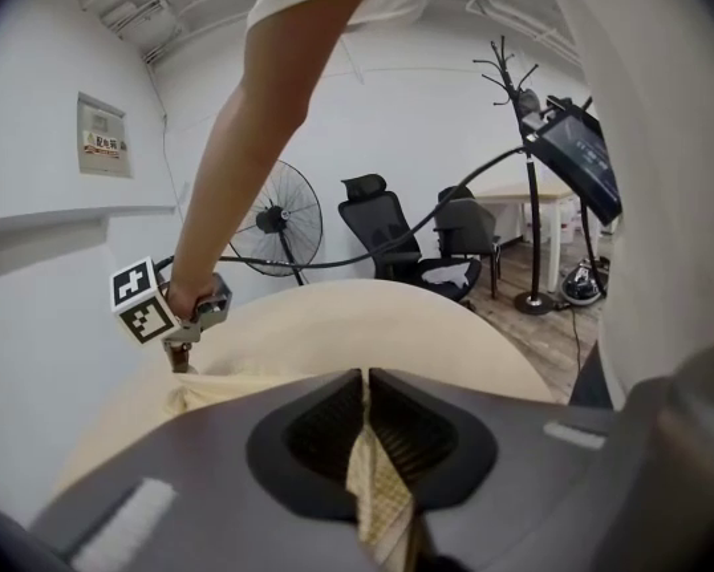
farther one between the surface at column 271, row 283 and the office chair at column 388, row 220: the surface at column 271, row 283
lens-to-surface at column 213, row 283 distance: 25 cm
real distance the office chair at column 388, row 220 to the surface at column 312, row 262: 72 cm
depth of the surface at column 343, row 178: 146 cm
